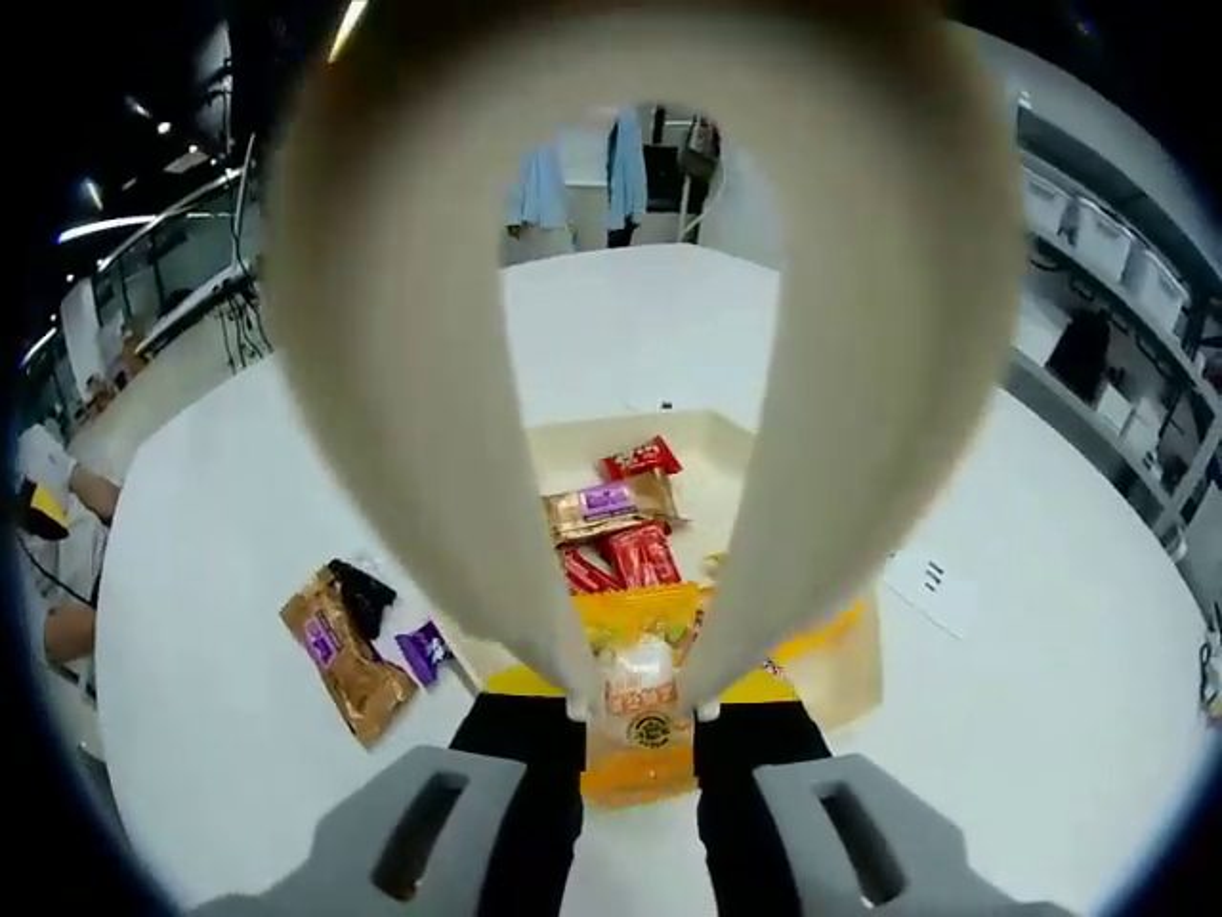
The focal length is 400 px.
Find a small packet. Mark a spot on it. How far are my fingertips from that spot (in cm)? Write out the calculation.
Where the fingertips would meet: pixel (666, 641), depth ≈ 12.8 cm
Small packet: pixel (652, 457), depth ≈ 22.7 cm
Forward = object depth - fingertip depth = 22.7 - 12.8 = 9.9 cm
Right of the fingertips ≈ -0.1 cm
Down from the fingertips ≈ -6.6 cm
Distance = √(forward² + right² + down²) = √(9.9² + (-0.1)² + (-6.6)²) = 11.9 cm
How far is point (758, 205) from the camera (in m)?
1.800
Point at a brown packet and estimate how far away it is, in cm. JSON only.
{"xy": [608, 507], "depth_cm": 19.8}
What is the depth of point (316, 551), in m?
0.184
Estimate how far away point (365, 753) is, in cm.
11.4
